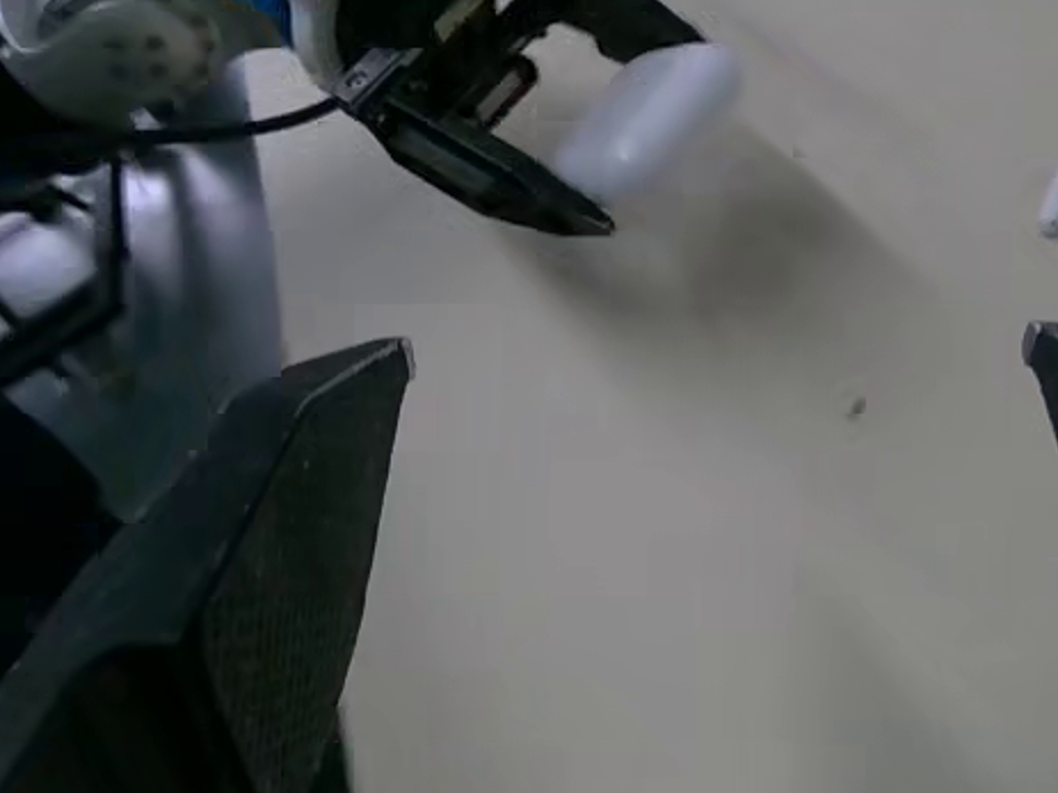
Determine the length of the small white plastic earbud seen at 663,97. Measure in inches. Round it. 2 inches.
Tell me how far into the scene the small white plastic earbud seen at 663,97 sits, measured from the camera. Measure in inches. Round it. 10 inches.
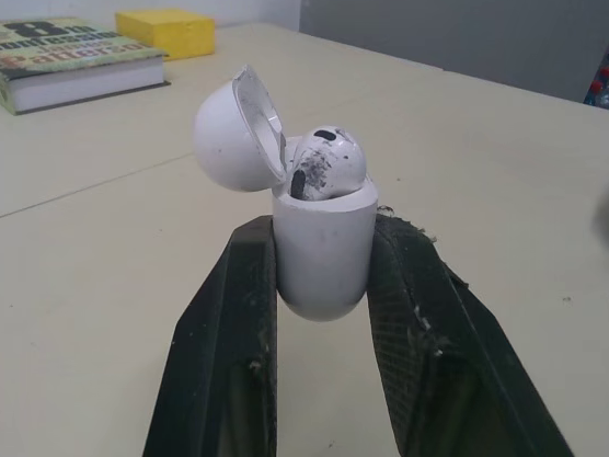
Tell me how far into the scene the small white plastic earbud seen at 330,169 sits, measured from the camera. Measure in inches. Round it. 3 inches.
